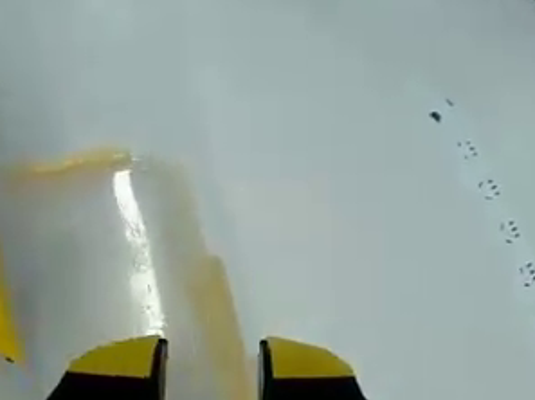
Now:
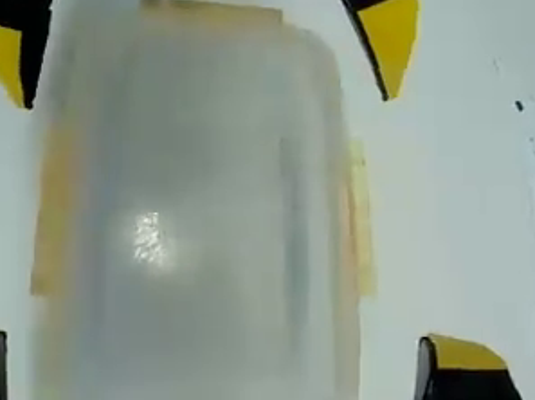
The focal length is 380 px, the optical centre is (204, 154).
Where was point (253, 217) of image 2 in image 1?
[168, 327]
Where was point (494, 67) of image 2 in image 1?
[398, 89]
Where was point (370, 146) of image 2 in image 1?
[271, 226]
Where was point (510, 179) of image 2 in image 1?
[441, 196]
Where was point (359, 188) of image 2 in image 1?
[268, 270]
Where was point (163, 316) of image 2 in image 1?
out of view
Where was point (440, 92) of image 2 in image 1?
[339, 142]
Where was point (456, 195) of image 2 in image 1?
[380, 239]
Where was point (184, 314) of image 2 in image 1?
out of view
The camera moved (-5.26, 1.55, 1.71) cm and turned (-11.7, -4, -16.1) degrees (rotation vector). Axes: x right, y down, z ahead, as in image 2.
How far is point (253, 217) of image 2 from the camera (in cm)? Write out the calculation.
Same point in image 1: (168, 327)
Lens distortion: too large to triangulate
Estimated depth ≈ 20.1 cm
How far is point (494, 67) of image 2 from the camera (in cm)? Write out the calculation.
Same point in image 1: (398, 89)
Lens distortion: too large to triangulate
Estimated depth ≈ 27.5 cm
